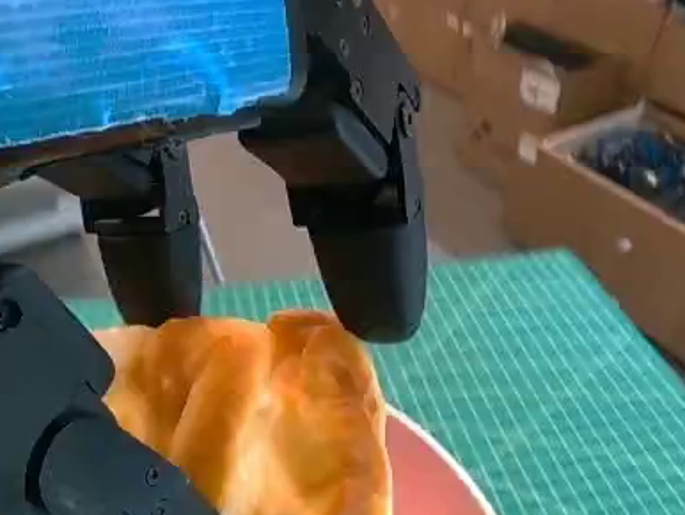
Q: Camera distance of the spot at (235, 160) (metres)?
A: 1.88
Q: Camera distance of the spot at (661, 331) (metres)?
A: 1.45
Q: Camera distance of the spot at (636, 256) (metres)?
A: 1.45
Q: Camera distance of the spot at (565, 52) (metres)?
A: 1.75
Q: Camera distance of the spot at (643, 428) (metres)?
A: 0.39
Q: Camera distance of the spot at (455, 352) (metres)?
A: 0.43
